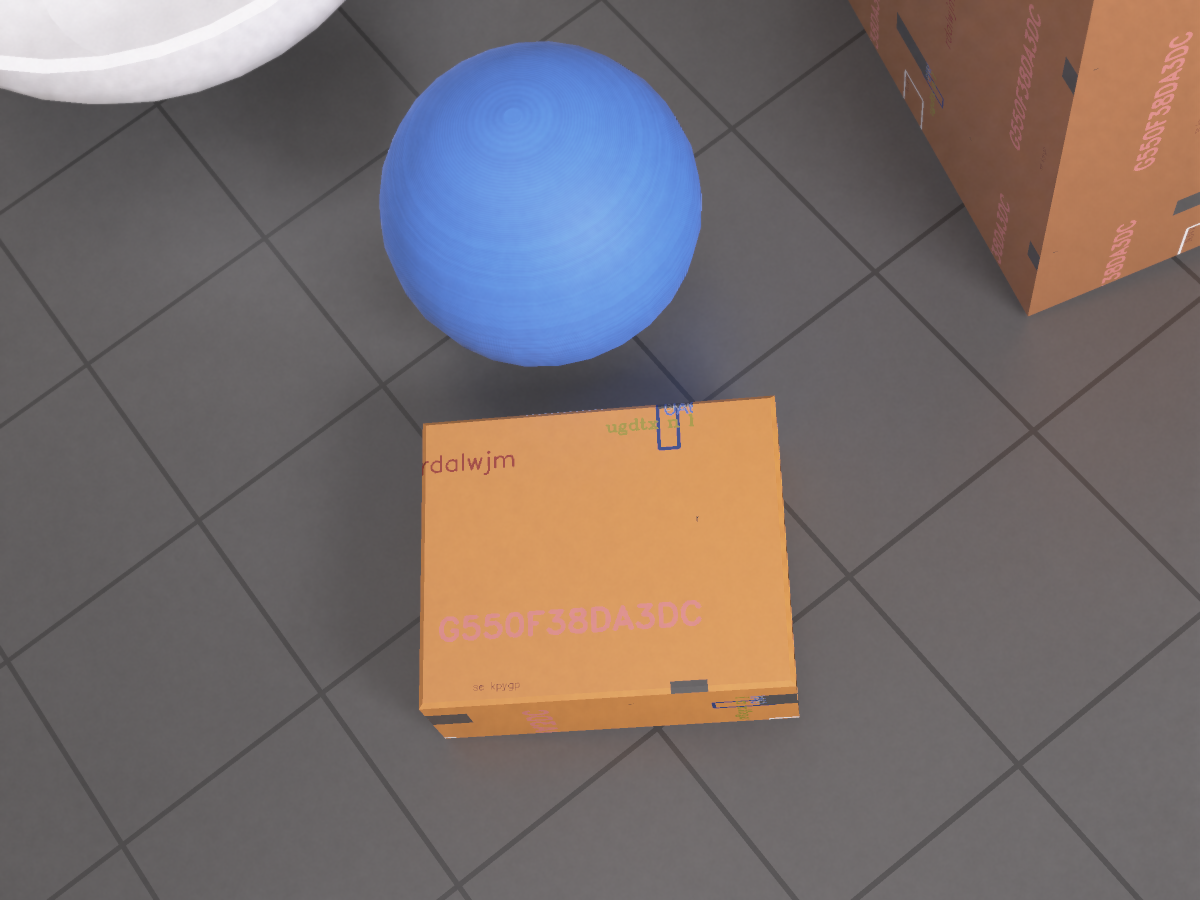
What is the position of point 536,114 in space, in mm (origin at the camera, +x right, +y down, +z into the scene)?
(-10, -54, 280)

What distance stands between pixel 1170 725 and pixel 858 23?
15.0 cm

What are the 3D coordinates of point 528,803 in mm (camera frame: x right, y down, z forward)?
(-12, 60, 294)

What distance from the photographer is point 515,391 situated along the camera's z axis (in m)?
0.324

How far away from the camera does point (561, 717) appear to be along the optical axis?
28.8 centimetres

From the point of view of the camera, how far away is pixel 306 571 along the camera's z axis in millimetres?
316

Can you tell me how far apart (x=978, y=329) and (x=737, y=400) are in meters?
0.053

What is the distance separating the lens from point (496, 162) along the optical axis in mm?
278

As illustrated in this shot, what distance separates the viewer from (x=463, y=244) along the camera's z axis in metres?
0.282

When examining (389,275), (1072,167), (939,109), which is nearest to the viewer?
(1072,167)

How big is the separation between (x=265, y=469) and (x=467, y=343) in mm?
52

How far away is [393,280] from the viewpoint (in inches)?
13.26

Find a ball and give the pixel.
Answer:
[540,204]

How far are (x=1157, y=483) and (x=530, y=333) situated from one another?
112 mm

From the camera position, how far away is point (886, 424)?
0.312 meters

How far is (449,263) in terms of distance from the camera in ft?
0.934

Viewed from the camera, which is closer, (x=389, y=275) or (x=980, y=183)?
(x=980, y=183)

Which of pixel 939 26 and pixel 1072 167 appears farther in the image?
pixel 939 26
